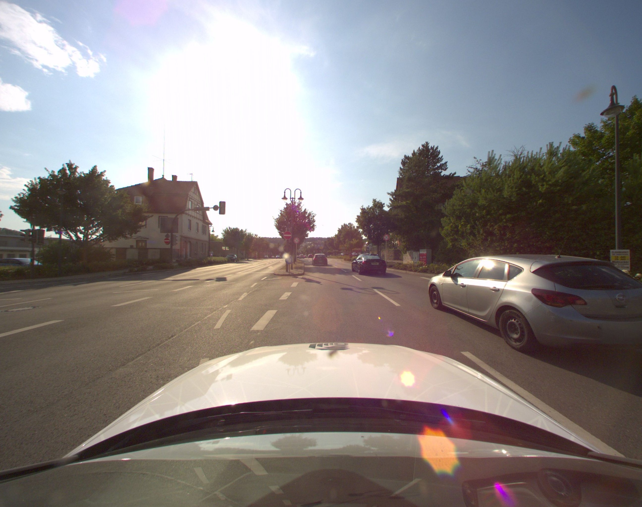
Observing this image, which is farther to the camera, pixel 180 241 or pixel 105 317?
pixel 180 241

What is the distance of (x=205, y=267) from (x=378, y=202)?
21517 mm

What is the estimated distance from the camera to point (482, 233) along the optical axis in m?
15.3

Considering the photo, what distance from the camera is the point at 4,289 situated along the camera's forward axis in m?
11.6

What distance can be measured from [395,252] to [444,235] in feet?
60.7

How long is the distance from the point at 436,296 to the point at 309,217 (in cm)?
2322

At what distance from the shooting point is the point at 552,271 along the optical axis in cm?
333

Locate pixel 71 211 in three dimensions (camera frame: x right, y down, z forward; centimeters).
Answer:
(-1911, -299, 1806)

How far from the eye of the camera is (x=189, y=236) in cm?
3365

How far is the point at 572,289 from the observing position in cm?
305

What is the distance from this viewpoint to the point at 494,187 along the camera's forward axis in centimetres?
1372

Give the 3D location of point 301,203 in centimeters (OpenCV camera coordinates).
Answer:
(-300, -591, 2984)

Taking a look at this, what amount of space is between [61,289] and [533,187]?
77.9 feet

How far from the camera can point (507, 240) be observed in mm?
13601

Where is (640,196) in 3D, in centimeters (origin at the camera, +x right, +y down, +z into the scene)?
(1154, -200, 880)

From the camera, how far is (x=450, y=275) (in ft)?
17.4

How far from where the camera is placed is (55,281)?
1568 centimetres

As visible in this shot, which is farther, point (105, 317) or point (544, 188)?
point (544, 188)

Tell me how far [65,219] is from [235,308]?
68.9 feet

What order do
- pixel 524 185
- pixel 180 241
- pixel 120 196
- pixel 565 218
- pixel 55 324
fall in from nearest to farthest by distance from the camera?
pixel 55 324
pixel 565 218
pixel 524 185
pixel 120 196
pixel 180 241

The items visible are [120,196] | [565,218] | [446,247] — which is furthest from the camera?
[120,196]

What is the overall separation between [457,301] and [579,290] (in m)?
2.42

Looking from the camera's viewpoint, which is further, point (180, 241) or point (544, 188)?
point (180, 241)
